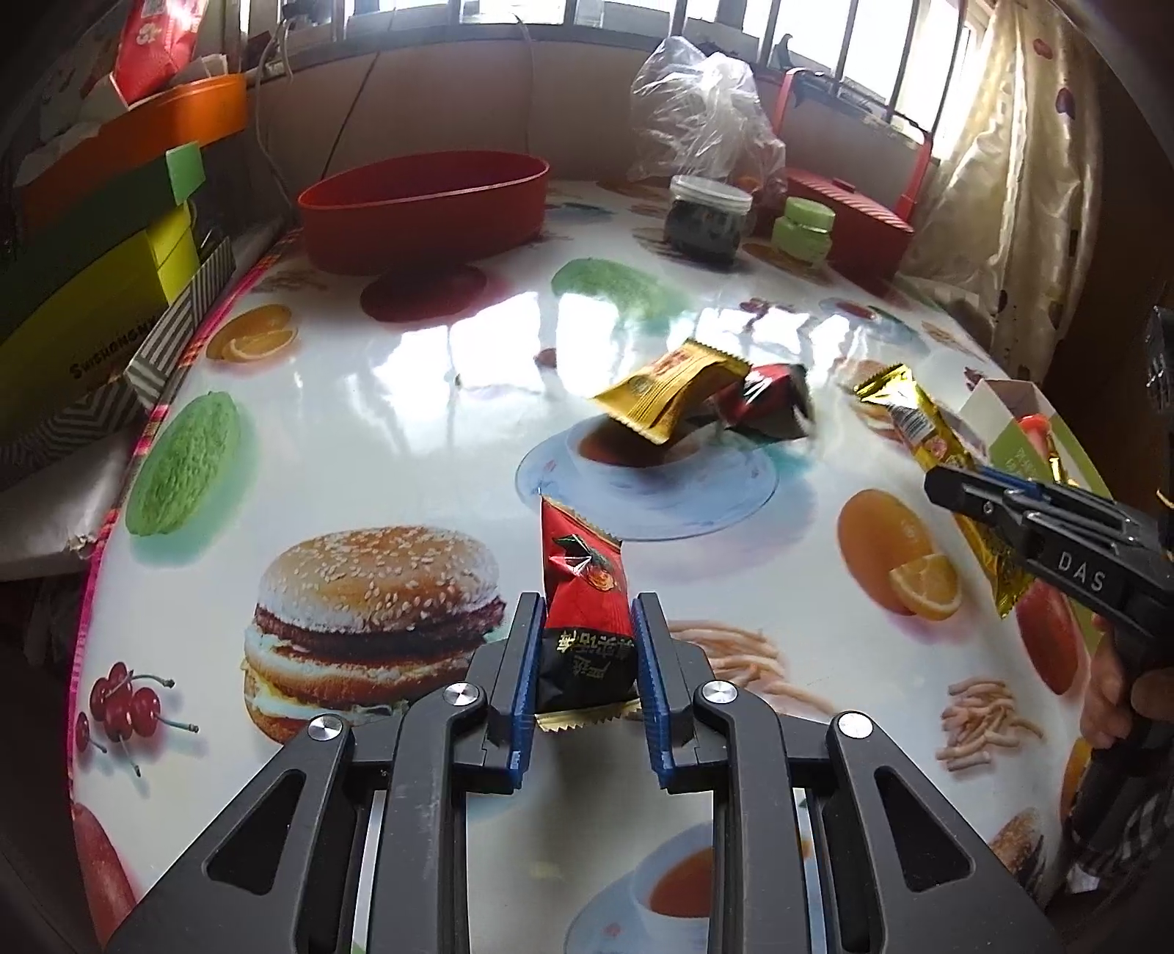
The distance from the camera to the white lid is 11 inches.
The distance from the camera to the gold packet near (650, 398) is 7 inches.
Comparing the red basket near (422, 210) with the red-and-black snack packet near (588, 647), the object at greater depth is the red basket.
